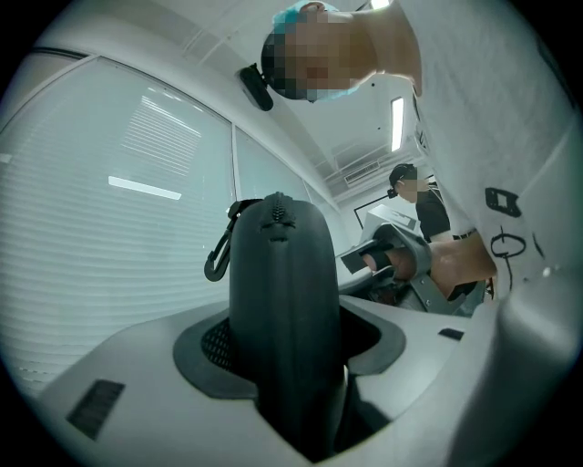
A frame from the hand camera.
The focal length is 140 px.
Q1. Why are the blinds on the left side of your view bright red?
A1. The blinds aren't red; they're a pale whitish colour.

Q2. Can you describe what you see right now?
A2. I see a tall dark rounded object rising from a pale surface in the foreground, with a person in light clothing leaning in from the right, another person in dark clothing further back, and blinds along the left of a bright room.

Q3. dist the spot at pixel column 291, row 160 to the point at column 278, row 293? Tell me briefly.
A3. Somewhere around 6.1 ft.

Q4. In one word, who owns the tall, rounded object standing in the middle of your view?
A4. Unknown

Q5. How far is the spot at pixel column 180, row 269 from me, looking through this camera? Tell me briefly.
A5. Maybe 1.1 ft.

